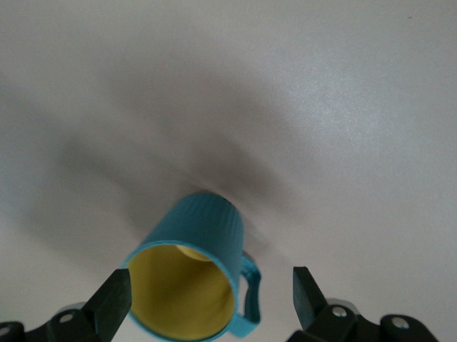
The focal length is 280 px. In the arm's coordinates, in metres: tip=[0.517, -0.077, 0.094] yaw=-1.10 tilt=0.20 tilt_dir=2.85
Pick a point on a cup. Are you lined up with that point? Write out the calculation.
Cup: pixel (186, 267)
Where the gripper would land: (213, 267)
Gap right in the image ~ -0.039 m
Gap up in the image ~ -0.051 m
Image right, in the arm's axes = (cos(yaw), sin(yaw)) = (cos(-1.10), sin(-1.10)) = (0.454, -0.891)
Image up, in the arm's axes = (-sin(yaw), cos(yaw)) = (0.891, 0.454)
Move = gap right * image right + gap up * image up = -0.039 * (0.454, -0.891) + (-0.051) * (0.891, 0.454) = (-0.063, 0.012) m
Goal = tip + move = (0.517, -0.077) + (-0.063, 0.012) = (0.454, -0.065) m
Distance to move = sqrt((-0.063)**2 + 0.012**2) = 0.064 m
Lined up (within 0.02 m)? 0.064 >= 0.02, so no
